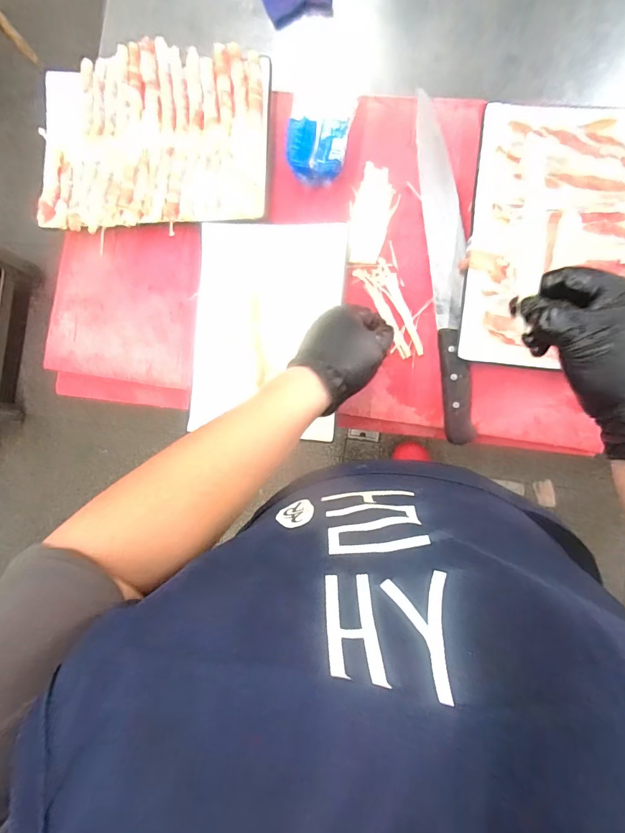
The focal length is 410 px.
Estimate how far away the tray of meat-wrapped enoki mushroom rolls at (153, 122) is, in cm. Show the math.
Endpoints: (43, 134), (268, 134)
Real size ≈ 27.9 cm
Size in the image = 268 − 43 = 225 px
Distance = focal length × real size ÷ size in the image = 410 × 27.9 ÷ 225 = 50.8 cm
